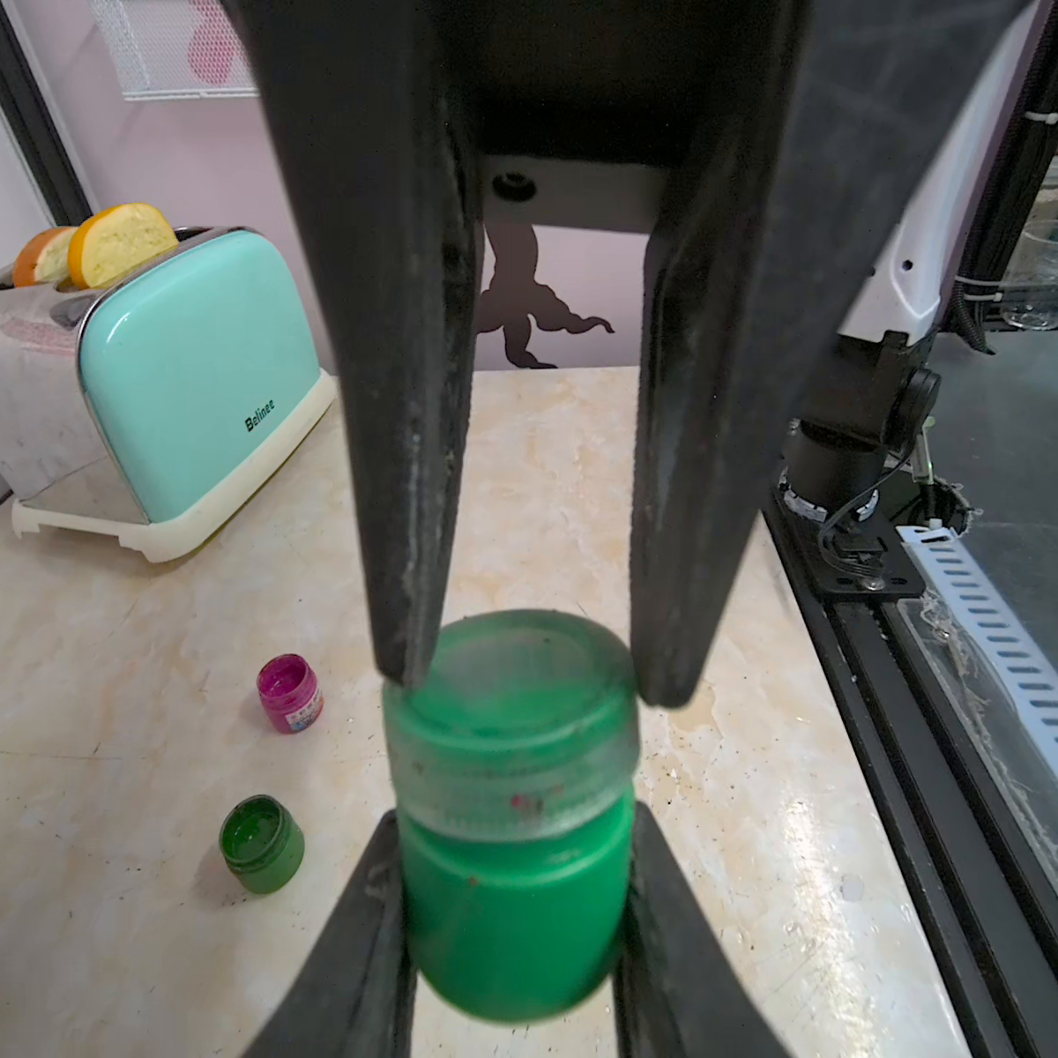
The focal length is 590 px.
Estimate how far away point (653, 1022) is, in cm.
7.3
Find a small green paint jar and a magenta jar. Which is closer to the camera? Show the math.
Small green paint jar: pixel (260, 828), depth: about 29.8 cm
Magenta jar: pixel (289, 692), depth: about 36.0 cm
Comparison: 29.8 < 36.0
Answer: small green paint jar
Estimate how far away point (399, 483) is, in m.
0.064
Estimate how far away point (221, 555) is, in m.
0.493
